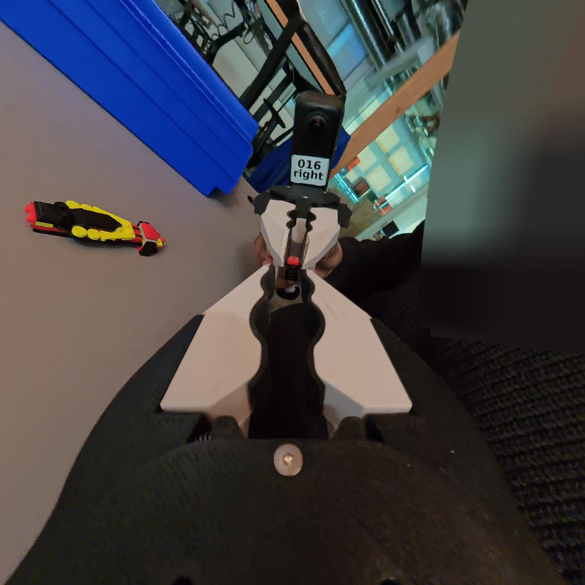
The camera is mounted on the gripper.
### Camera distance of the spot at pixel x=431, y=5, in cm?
About 302.9 cm

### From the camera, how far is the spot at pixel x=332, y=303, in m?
About 0.102 m

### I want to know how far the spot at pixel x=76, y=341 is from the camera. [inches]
About 5.6 in

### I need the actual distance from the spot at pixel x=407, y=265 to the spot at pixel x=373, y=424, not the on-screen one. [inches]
About 13.3 in

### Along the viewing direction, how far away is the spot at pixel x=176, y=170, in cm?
About 34.4 cm

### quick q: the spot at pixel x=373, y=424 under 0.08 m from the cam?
Yes

